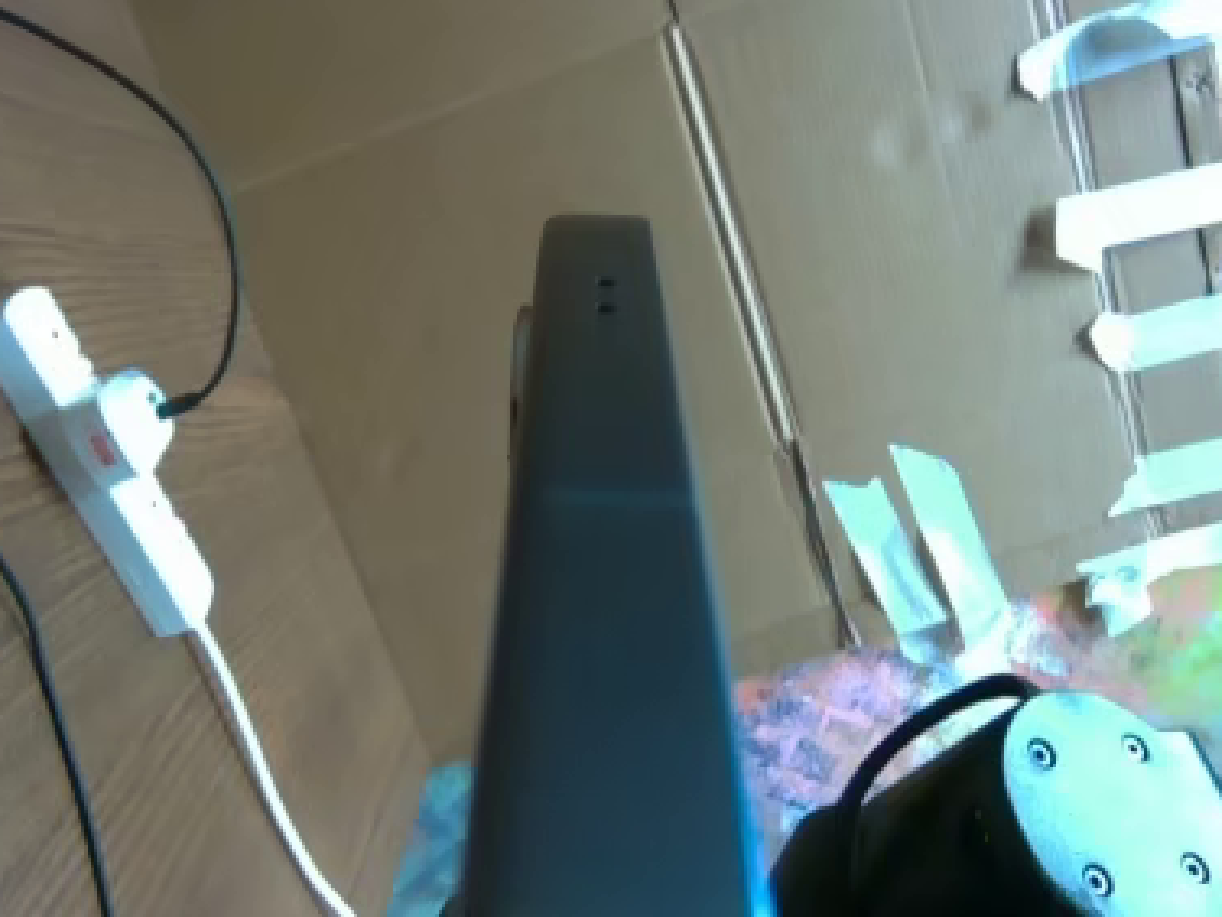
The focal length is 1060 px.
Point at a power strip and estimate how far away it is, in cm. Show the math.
Pixel: (102, 430)
Opposite edges: (19, 291), (210, 601)
Span in the image = sqrt((210 - 19)^2 + (601 - 291)^2) = 364 px
Actual span: about 20.2 cm
Depth = focal length * actual span / span in the image = 1060 * 20.2 / 364 = 58.8 cm
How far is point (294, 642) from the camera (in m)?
0.834
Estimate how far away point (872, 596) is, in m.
1.041
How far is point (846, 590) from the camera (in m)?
1.041
